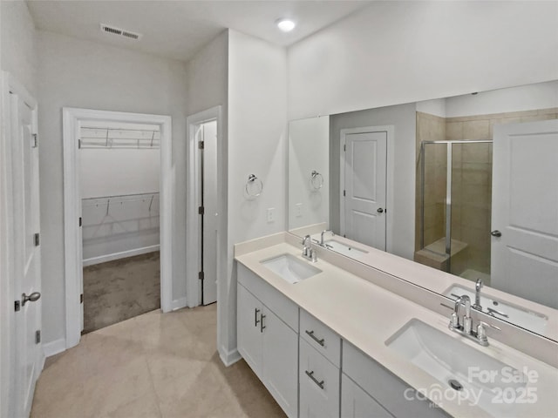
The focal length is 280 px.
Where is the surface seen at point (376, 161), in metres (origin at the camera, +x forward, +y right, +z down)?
(1.89, 0.65, -0.32)

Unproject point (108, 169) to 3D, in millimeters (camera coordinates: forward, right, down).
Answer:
(4504, -2699, -628)

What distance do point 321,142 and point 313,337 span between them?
146 centimetres

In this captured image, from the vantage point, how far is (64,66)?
2373mm

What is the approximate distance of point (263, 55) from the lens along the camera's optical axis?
2357 millimetres

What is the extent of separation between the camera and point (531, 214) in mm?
1271

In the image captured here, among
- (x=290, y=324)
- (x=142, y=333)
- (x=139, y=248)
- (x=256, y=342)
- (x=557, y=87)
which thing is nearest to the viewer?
(x=557, y=87)

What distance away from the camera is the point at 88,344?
8.46ft

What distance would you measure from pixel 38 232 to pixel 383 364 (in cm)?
258

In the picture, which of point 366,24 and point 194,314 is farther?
point 194,314

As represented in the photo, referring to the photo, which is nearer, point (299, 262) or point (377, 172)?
point (377, 172)

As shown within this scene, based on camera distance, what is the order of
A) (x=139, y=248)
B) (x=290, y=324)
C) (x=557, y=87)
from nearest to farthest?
(x=557, y=87) → (x=290, y=324) → (x=139, y=248)

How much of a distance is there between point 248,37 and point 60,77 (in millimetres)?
1592

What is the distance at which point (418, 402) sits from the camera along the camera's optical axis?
40.9 inches

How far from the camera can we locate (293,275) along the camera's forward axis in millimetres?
2334

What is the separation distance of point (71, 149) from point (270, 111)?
1.73 metres

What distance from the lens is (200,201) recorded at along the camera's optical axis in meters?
3.13

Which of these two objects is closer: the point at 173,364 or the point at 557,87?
the point at 557,87

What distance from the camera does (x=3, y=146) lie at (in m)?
1.35

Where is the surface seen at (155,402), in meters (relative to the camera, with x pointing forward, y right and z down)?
(1.97, -0.86, 1.35)

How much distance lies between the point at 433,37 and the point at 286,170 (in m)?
1.43

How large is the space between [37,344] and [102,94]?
211 cm

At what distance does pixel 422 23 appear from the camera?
1.59 metres
